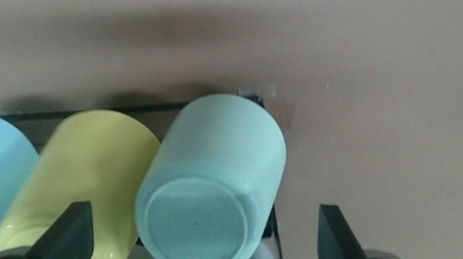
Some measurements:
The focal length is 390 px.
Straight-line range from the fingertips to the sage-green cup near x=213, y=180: 14 mm.
